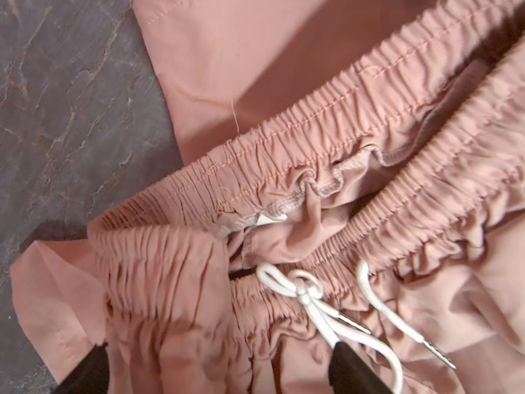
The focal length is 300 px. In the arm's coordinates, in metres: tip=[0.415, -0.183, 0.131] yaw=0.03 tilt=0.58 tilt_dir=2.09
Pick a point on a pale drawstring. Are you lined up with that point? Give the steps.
Pale drawstring: pixel (298, 285)
Going straight down, the gripper lands at: (261, 285)
Offset right in the image ≈ 0.022 m
Offset up in the image ≈ 0.001 m
Image right, in the arm's axes = (cos(yaw), sin(yaw)) = (cos(0.03), sin(0.03)) = (1.000, 0.030)
Image up, in the arm's axes = (-sin(yaw), cos(yaw)) = (-0.030, 1.000)
Move = offset right × image right + offset up × image up = 0.022 × (1.000, 0.030) + 0.001 × (-0.030, 1.000) = (0.022, 0.002) m
Target = tip + move = (0.415, -0.183) + (0.022, 0.002) = (0.437, -0.181) m
Distance to move = √(0.022² + 0.002²) = 0.022 m
Lined up (within 0.02 m)? 0.022 ≥ 0.02, so no
